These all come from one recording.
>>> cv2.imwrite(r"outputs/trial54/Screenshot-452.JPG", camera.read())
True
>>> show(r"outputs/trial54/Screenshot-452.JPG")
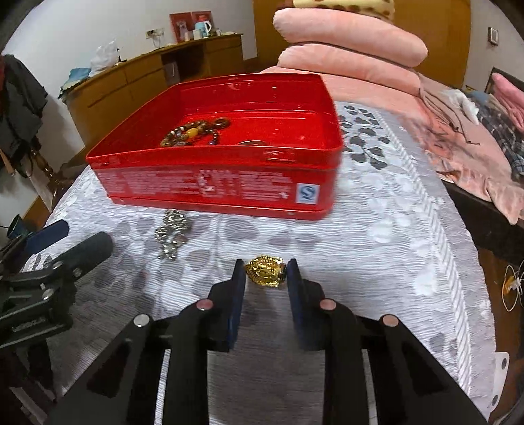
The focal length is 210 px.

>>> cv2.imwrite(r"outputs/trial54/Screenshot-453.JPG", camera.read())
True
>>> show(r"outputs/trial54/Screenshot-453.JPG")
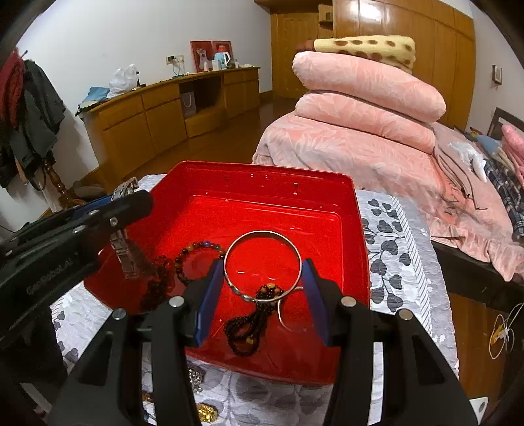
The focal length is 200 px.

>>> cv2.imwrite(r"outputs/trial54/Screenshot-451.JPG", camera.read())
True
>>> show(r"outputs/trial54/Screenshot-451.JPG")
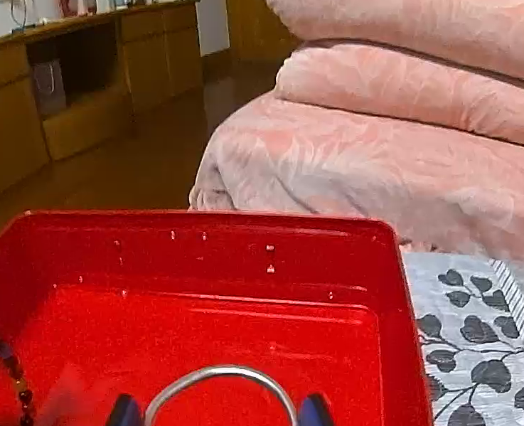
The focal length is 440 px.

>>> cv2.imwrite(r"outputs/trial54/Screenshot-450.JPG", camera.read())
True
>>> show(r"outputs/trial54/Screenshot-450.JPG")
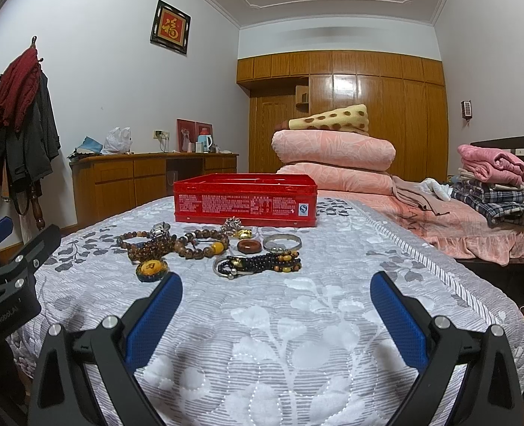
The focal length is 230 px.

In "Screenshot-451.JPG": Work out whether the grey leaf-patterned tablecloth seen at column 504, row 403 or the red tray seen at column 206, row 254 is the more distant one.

the red tray

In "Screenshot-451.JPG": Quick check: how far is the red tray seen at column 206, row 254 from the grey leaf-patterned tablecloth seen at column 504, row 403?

20.3 cm

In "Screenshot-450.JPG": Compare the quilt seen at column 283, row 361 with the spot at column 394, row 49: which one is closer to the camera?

the quilt seen at column 283, row 361

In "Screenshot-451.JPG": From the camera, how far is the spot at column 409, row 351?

17.2 cm

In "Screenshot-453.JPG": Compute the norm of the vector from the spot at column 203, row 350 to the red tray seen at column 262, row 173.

22.2 cm

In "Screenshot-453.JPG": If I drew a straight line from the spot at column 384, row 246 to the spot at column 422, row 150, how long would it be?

66.9 cm

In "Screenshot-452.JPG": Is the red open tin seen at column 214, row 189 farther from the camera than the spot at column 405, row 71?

no

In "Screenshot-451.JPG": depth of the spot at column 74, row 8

219.3 cm

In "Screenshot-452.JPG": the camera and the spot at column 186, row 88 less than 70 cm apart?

yes

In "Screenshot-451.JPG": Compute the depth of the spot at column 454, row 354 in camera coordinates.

23.8 cm

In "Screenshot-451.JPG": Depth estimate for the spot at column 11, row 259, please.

25.6 cm

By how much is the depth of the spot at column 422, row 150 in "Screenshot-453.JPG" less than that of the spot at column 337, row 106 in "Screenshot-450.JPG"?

254.5 cm

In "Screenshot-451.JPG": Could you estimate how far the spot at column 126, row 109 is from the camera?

207.1 cm

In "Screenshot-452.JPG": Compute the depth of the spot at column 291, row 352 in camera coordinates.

10.4 cm

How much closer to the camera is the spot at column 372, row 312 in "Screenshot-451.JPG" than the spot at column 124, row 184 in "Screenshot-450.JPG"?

128.5 cm

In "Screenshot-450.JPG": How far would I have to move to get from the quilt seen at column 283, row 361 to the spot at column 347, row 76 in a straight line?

383.4 cm

